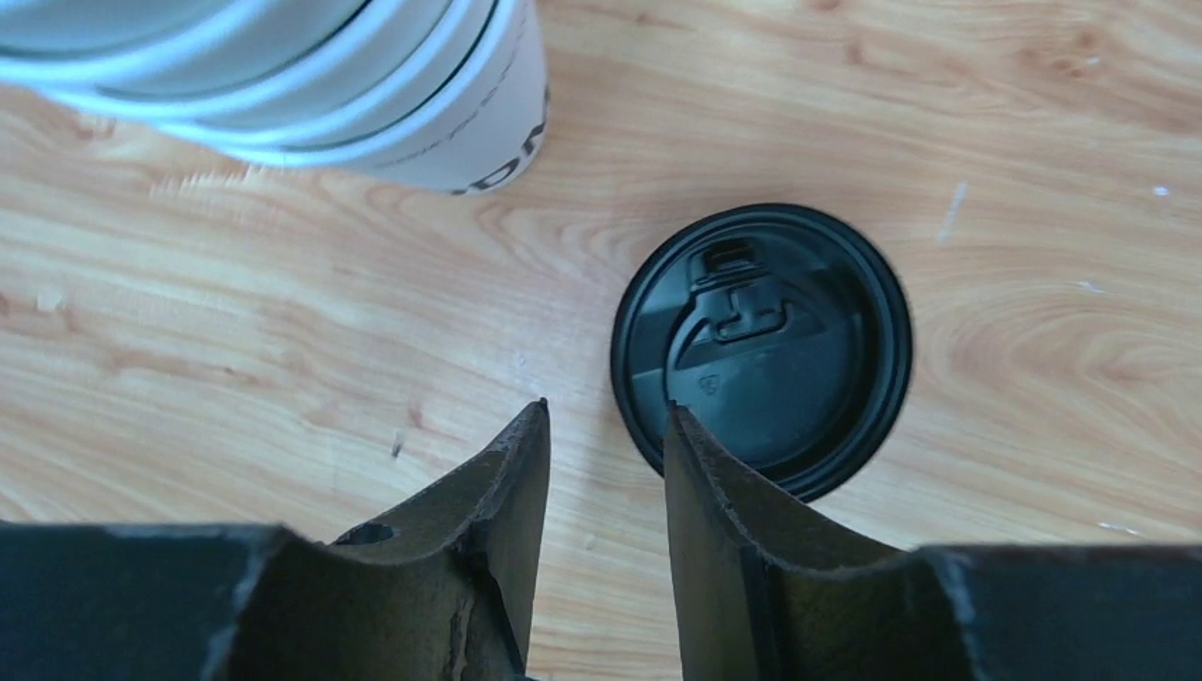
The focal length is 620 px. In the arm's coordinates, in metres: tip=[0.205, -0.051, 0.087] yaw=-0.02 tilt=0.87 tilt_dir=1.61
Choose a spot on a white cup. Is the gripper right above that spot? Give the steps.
White cup: at (414, 81)
Going straight down, the gripper lands at: (615, 399)
Error right in the picture ~ -0.030 m
Error up in the picture ~ 0.062 m
Picture right, in the arm's axes = (cos(yaw), sin(yaw)) = (cos(-0.02), sin(-0.02)) = (1.000, -0.020)
Picture up, in the arm's axes = (-sin(yaw), cos(yaw)) = (0.020, 1.000)
Move = error right * picture right + error up * picture up = -0.030 * (1.000, -0.020) + 0.062 * (0.020, 1.000) = (-0.029, 0.063) m
Target = tip + move = (0.205, -0.051) + (-0.029, 0.063) = (0.176, 0.012) m
Distance to move = sqrt((-0.029)**2 + 0.063**2) = 0.069 m
Lined up (within 0.02 m)? 0.069 >= 0.02, so no
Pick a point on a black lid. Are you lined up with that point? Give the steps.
Black lid: at (761, 325)
Going straight down, the gripper lands at: (615, 399)
Error right in the picture ~ 0.046 m
Error up in the picture ~ 0.024 m
Picture right, in the arm's axes = (cos(yaw), sin(yaw)) = (cos(-0.02), sin(-0.02)) = (1.000, -0.020)
Picture up, in the arm's axes = (-sin(yaw), cos(yaw)) = (0.020, 1.000)
Move = error right * picture right + error up * picture up = 0.046 * (1.000, -0.020) + 0.024 * (0.020, 1.000) = (0.046, 0.023) m
Target = tip + move = (0.205, -0.051) + (0.046, 0.023) = (0.251, -0.028) m
Distance to move = sqrt(0.046**2 + 0.023**2) = 0.051 m
Lined up (within 0.02 m)? 0.051 >= 0.02, so no
